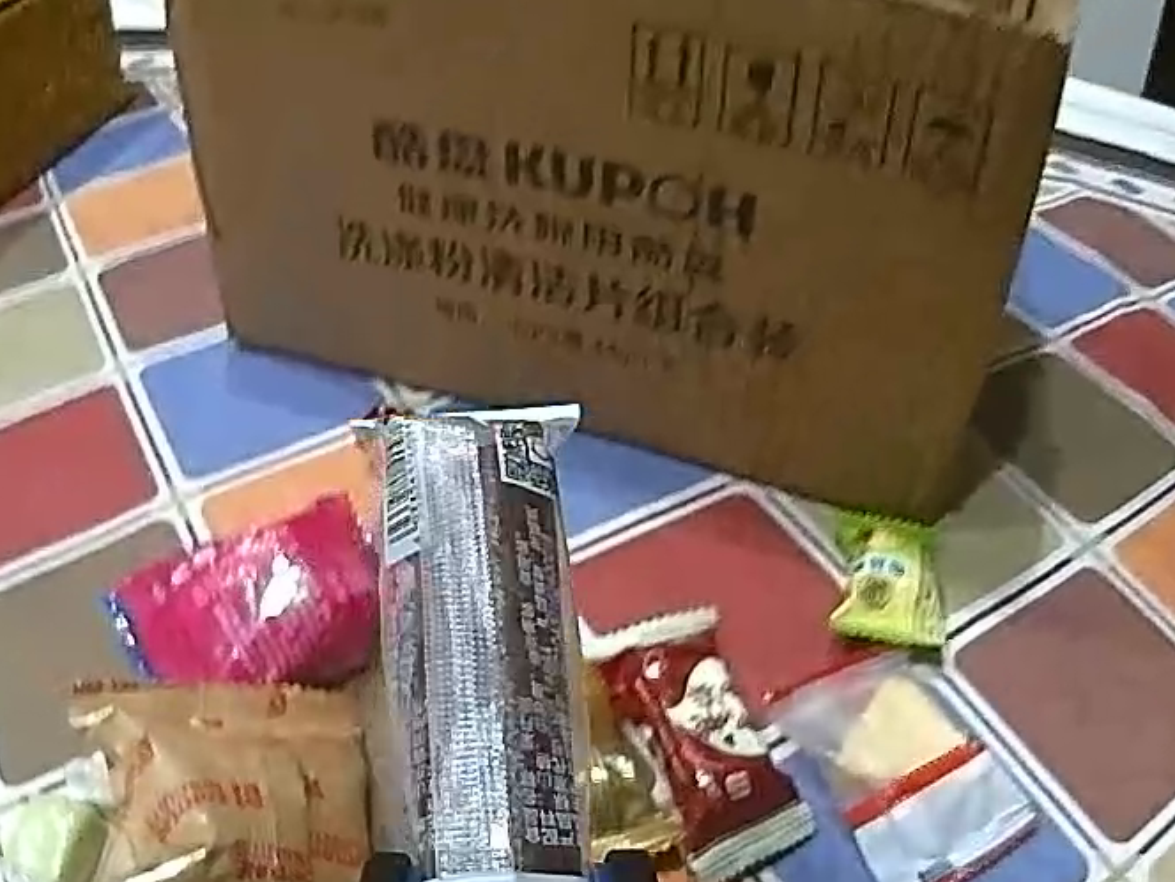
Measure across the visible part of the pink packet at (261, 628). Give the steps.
Real size ≈ 3.8 cm
Opposite edges: (225, 538), (284, 684)
Size in the image = √((284 - 225)² + (684 - 538)²) = 157 px
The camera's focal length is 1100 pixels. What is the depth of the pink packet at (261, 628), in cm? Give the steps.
Depth = focal length × real size / size in the image = 1100 × 3.8 / 157 = 26.6 cm
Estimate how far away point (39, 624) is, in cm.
28.0
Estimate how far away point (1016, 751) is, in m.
0.25
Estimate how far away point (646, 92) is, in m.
0.23
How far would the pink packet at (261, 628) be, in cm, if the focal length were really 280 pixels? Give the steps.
Depth = focal length × real size / size in the image = 280 × 3.8 / 157 = 6.8 cm
